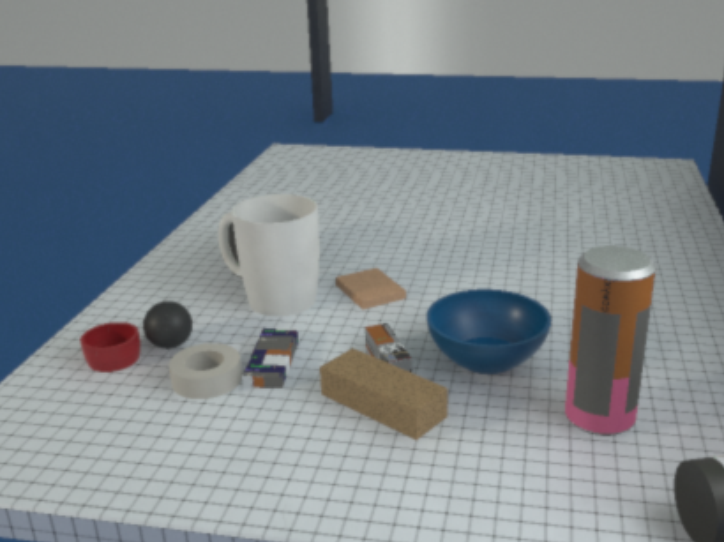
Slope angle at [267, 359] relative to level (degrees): 0 degrees
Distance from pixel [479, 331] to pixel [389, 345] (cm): 8.9 cm
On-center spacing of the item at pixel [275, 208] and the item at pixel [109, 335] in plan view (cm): 17.3 cm
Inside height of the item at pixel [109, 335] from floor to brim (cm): 1.9 cm
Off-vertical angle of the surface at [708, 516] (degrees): 1 degree
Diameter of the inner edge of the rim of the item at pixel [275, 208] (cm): 7.7 cm
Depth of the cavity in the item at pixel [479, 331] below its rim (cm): 3.6 cm
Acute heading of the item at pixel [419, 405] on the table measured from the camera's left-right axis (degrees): 42 degrees
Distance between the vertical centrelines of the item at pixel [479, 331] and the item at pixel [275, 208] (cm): 22.6 cm
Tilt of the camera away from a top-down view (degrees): 65 degrees
